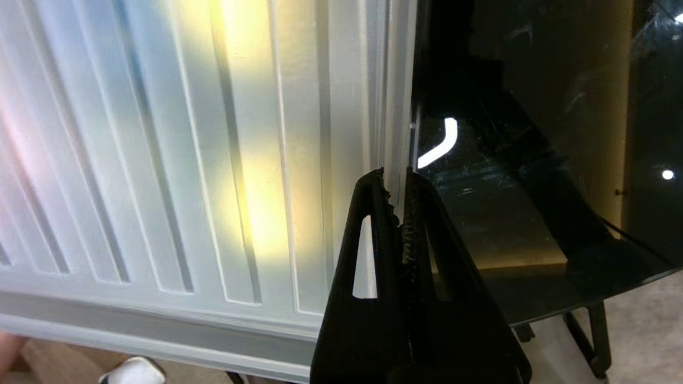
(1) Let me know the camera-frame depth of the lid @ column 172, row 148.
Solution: 0.177 meters.
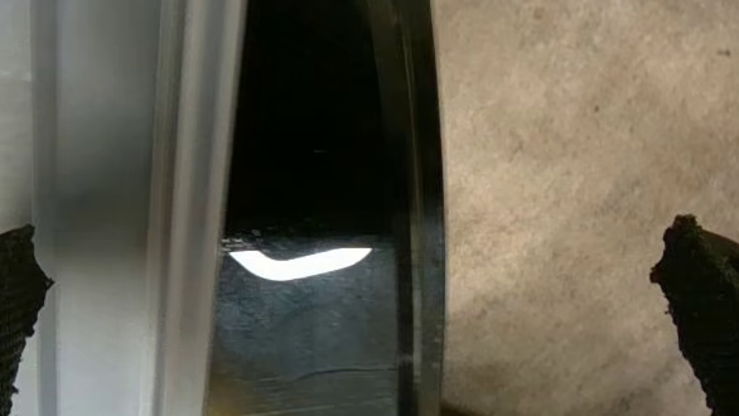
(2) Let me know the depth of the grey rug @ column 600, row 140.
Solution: 0.580 meters.
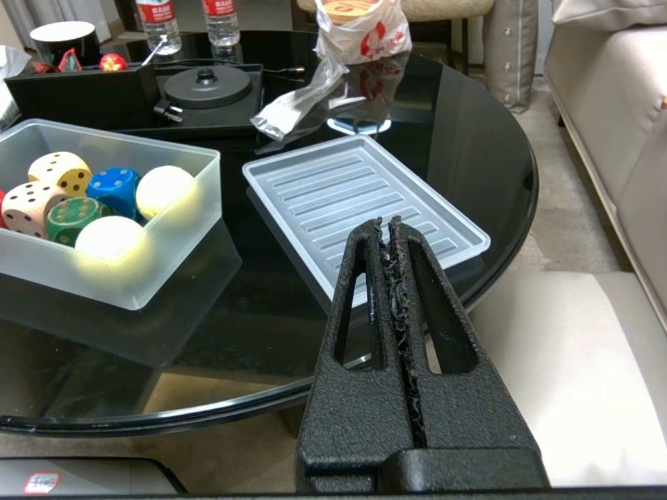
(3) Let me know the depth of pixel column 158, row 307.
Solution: 0.413 meters.
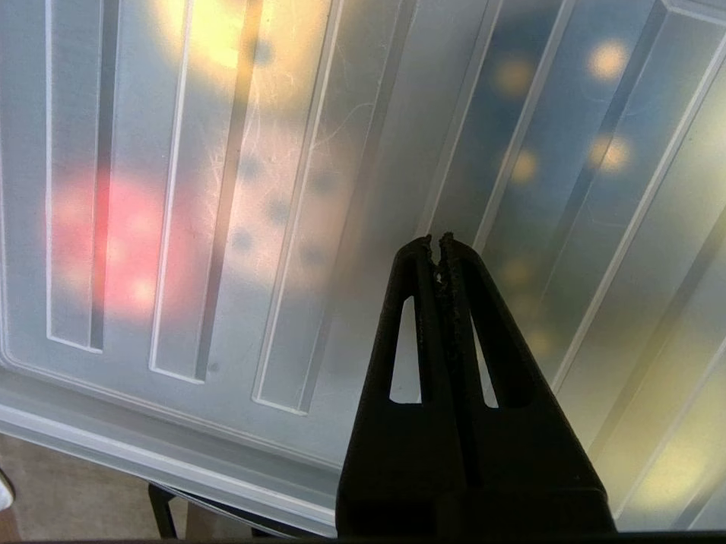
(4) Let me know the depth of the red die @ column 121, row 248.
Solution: 0.156 meters.
